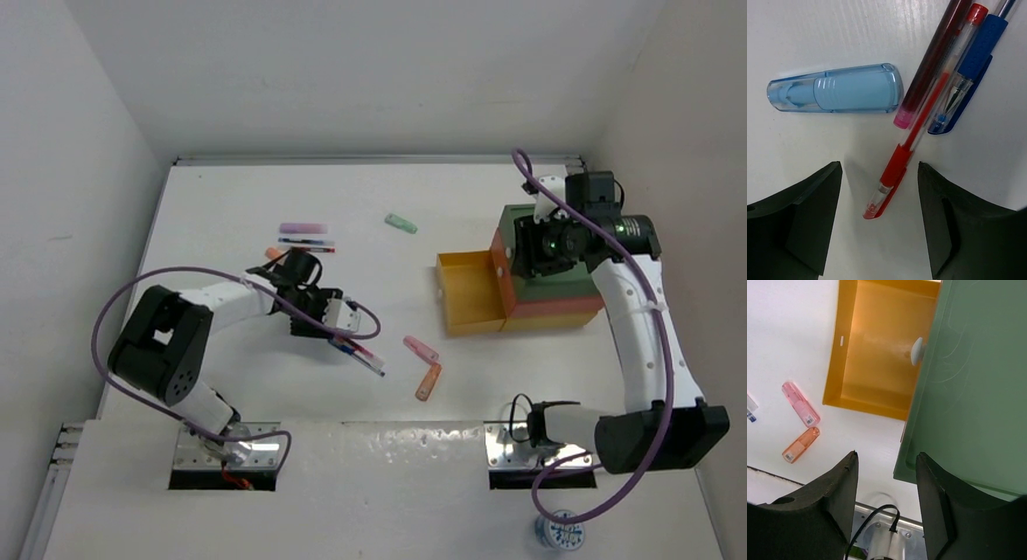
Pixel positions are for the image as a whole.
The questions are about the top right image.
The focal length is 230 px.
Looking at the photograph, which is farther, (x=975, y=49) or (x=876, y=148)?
(x=876, y=148)

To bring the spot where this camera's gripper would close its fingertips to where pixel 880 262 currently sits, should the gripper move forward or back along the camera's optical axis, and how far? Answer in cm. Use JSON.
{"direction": "forward", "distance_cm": 4.6}

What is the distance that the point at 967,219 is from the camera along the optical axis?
61 mm

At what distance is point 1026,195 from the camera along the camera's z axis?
0.461 ft

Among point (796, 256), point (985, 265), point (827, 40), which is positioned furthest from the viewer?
point (827, 40)

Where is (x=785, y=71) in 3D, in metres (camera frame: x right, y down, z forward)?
(-0.065, -0.044, 0.146)

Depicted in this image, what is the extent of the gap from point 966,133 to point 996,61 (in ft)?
0.138

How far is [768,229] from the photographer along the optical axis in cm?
6.1

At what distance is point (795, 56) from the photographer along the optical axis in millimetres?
141

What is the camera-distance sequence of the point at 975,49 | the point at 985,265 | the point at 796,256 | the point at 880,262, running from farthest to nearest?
the point at 880,262 → the point at 975,49 → the point at 796,256 → the point at 985,265

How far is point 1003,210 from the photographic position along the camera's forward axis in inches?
2.89

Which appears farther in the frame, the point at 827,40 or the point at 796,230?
the point at 827,40

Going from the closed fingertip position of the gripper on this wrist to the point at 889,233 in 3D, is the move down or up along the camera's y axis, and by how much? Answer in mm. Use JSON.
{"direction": "down", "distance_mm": 55}

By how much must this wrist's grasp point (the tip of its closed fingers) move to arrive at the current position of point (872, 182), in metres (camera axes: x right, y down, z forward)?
(-0.005, 0.012, 0.015)

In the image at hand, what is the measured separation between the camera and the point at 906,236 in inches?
6.96

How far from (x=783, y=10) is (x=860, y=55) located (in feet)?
0.172

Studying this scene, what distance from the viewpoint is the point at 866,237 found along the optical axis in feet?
0.615

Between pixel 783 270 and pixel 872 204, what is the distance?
0.094 metres

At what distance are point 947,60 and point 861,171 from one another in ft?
0.302

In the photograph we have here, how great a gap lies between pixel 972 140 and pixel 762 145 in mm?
152

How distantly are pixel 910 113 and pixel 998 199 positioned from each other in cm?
8.0

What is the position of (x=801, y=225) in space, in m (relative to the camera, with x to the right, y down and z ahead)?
(-0.032, 0.032, 0.084)

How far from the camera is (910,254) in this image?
0.183 meters

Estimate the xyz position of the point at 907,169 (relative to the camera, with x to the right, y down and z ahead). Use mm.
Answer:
(13, 20, 153)

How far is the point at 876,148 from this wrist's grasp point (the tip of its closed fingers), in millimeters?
13

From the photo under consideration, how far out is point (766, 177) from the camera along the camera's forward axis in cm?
18.8

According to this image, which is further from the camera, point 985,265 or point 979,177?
point 979,177
